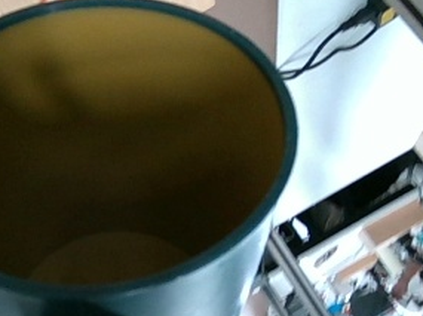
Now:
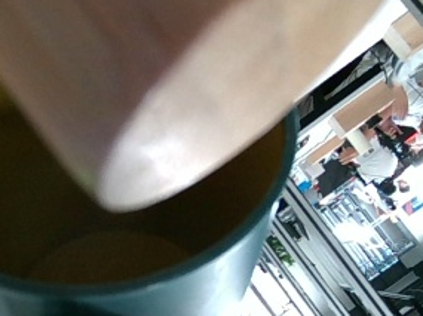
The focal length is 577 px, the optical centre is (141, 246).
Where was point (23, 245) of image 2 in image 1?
moved
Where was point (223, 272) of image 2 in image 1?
moved
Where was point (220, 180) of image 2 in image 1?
moved
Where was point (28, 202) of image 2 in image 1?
moved
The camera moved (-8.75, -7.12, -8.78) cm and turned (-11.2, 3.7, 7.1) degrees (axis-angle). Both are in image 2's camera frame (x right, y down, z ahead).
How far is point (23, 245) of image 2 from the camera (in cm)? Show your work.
In image 1: it moved, so can't triangulate
Depth by eye: about 18.0 cm
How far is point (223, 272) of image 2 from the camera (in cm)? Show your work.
In image 1: it moved, so can't triangulate
Depth by eye: about 10.7 cm
